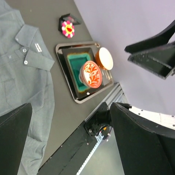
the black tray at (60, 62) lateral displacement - left: 0.04 m
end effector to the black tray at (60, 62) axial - 0.36 m
